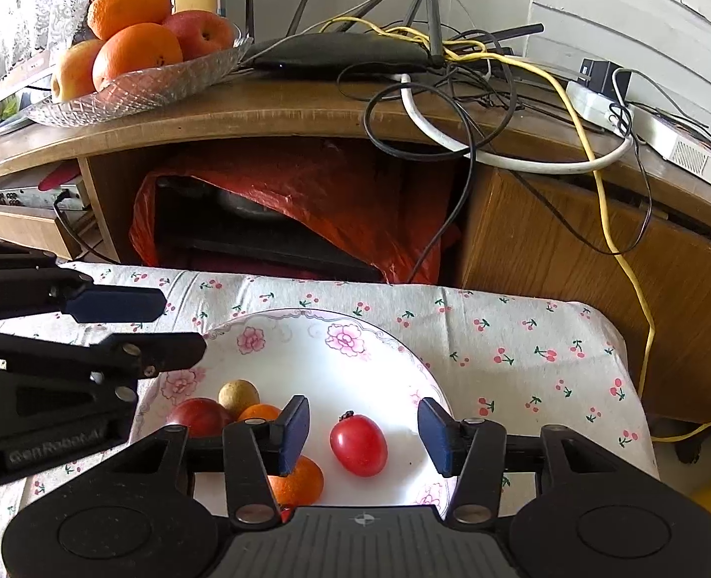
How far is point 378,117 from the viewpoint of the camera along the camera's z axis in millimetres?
226

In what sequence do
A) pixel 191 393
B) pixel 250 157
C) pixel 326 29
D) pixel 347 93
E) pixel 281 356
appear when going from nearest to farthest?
pixel 191 393, pixel 281 356, pixel 347 93, pixel 250 157, pixel 326 29

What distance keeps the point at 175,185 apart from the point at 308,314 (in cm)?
24.4

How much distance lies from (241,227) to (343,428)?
0.973 ft

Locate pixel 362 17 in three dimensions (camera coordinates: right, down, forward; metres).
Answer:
(0.006, -0.402, 0.440)

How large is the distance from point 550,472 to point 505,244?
236 mm

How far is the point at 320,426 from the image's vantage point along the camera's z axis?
20.8 cm

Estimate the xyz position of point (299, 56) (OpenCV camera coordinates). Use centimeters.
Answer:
(-5.6, -23.2, 31.4)

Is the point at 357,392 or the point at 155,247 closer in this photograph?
the point at 357,392

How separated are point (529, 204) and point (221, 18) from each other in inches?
12.94

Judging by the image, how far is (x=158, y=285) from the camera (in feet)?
0.95

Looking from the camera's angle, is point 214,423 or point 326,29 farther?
point 326,29

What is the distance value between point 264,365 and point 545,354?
20.0 cm

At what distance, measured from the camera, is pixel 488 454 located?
0.243 ft

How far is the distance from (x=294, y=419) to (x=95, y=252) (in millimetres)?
378

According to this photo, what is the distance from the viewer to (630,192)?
0.707 ft

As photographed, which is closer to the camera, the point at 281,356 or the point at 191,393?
the point at 191,393

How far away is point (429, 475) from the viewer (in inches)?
6.72

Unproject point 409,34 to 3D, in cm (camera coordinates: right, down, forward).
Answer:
(6.3, -31.4, 37.3)

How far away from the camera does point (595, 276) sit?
25.9 centimetres

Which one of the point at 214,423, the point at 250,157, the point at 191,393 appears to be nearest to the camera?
the point at 214,423

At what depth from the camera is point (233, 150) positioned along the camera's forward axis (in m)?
0.37

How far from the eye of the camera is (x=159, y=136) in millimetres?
247
